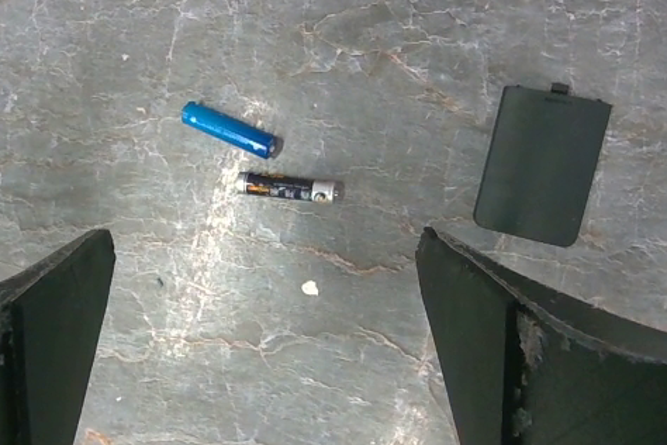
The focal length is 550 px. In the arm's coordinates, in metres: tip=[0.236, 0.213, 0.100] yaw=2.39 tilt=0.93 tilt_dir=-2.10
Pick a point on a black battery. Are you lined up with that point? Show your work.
Black battery: at (290, 187)
Where the gripper would land if it went straight down: (320, 221)
Offset right in the image ≈ -0.011 m
Offset up in the image ≈ 0.015 m
Image right, in the arm's axes = (cos(yaw), sin(yaw)) = (cos(2.39), sin(2.39)) = (-0.731, 0.683)
Image up, in the arm's axes = (-sin(yaw), cos(yaw)) = (-0.683, -0.731)
Move = offset right × image right + offset up × image up = -0.011 × (-0.731, 0.683) + 0.015 × (-0.683, -0.731) = (-0.002, -0.018) m
Goal = tip + move = (0.236, 0.213) + (-0.002, -0.018) = (0.234, 0.195) m
Distance to move = √((-0.002)² + (-0.018)²) = 0.018 m
Lined up (within 0.02 m)? 0.018 < 0.02, so yes
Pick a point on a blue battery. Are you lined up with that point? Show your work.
Blue battery: at (228, 131)
Where the gripper would land if it went straight down: (320, 221)
Offset right in the image ≈ -0.038 m
Offset up in the image ≈ 0.039 m
Image right, in the arm's axes = (cos(yaw), sin(yaw)) = (cos(2.39), sin(2.39)) = (-0.731, 0.683)
Image up, in the arm's axes = (-sin(yaw), cos(yaw)) = (-0.683, -0.731)
Move = offset right × image right + offset up × image up = -0.038 × (-0.731, 0.683) + 0.039 × (-0.683, -0.731) = (0.001, -0.054) m
Goal = tip + move = (0.236, 0.213) + (0.001, -0.054) = (0.237, 0.159) m
Distance to move = √(0.001² + (-0.054)²) = 0.054 m
Lined up (within 0.02 m)? 0.054 ≥ 0.02, so no
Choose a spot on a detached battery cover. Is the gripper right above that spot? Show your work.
Detached battery cover: at (541, 165)
Where the gripper would land if it went straight down: (320, 221)
Offset right in the image ≈ 0.086 m
Offset up in the image ≈ 0.023 m
Image right, in the arm's axes = (cos(yaw), sin(yaw)) = (cos(2.39), sin(2.39)) = (-0.731, 0.683)
Image up, in the arm's axes = (-sin(yaw), cos(yaw)) = (-0.683, -0.731)
Move = offset right × image right + offset up × image up = 0.086 × (-0.731, 0.683) + 0.023 × (-0.683, -0.731) = (-0.079, 0.042) m
Goal = tip + move = (0.236, 0.213) + (-0.079, 0.042) = (0.157, 0.255) m
Distance to move = √((-0.079)² + 0.042²) = 0.089 m
Lined up (within 0.02 m)? 0.089 ≥ 0.02, so no
